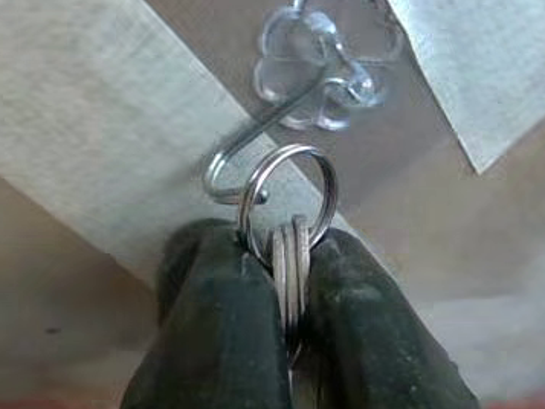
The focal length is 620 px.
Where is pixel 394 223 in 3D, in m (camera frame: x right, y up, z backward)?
(0.022, -0.004, -0.117)

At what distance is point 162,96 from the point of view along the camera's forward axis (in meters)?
0.090

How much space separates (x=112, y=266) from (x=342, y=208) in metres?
0.042

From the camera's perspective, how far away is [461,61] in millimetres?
103

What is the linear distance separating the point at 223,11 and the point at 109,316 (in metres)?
0.058

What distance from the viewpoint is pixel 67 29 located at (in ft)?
0.265

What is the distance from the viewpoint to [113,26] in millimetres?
83

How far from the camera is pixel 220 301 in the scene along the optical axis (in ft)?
0.266

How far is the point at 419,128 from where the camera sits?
107 millimetres

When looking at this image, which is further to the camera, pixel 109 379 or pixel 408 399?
pixel 109 379

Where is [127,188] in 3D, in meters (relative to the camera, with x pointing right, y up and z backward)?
(-0.023, 0.003, -0.096)

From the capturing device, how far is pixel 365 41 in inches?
3.76

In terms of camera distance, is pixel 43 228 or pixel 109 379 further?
pixel 109 379

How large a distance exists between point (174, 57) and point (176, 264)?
37 mm

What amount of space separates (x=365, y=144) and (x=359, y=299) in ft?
0.115

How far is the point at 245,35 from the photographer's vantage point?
89 mm

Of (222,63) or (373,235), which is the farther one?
(373,235)

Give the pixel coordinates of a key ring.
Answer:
[287, 220]
